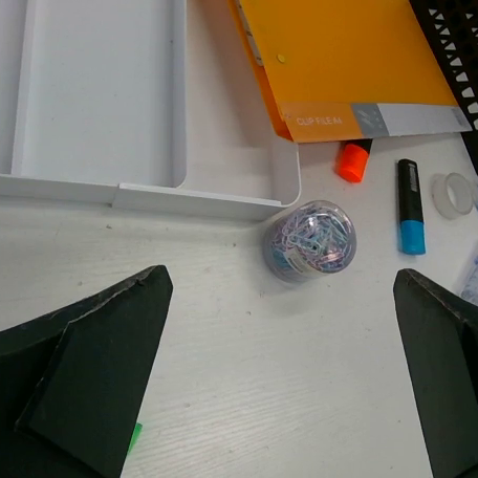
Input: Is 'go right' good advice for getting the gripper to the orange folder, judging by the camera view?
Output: yes
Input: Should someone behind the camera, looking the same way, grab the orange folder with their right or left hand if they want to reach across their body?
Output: left
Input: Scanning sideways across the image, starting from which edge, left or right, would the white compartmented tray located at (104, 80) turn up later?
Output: right
